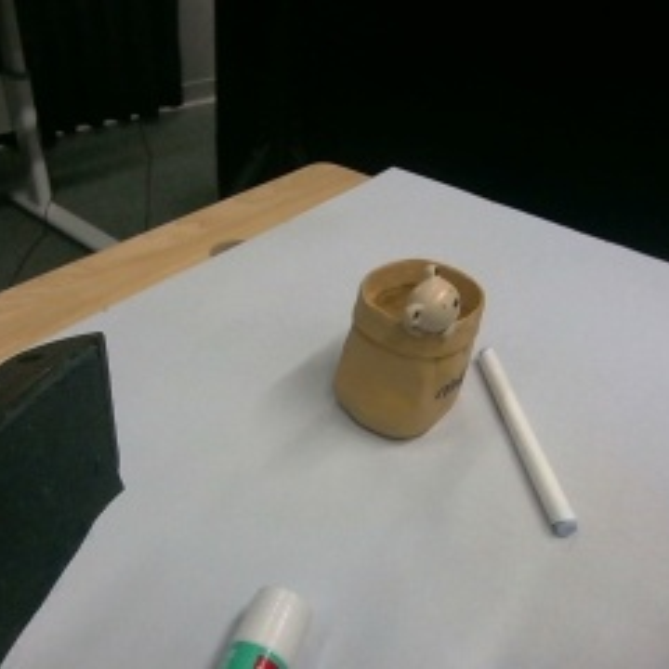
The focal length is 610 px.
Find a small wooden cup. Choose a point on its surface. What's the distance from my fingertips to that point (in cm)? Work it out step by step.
Where the fingertips would meet: at (408, 369), depth ≈ 11.2 cm
Small wooden cup: at (405, 358), depth ≈ 32.2 cm
Forward = object depth − fingertip depth = 32.2 − 11.2 = 21.0 cm
Right of the fingertips ≈ 1.8 cm
Down from the fingertips ≈ 0.6 cm
Total distance = √(forward² + right² + down²) = √(21.0² + 1.8² + 0.6²) = 21.1 cm
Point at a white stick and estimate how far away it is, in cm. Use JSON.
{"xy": [522, 441], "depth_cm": 35.1}
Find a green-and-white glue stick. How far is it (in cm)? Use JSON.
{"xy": [266, 634], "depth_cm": 22.8}
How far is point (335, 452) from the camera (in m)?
0.340
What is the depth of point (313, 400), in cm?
37.3
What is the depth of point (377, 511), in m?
0.310
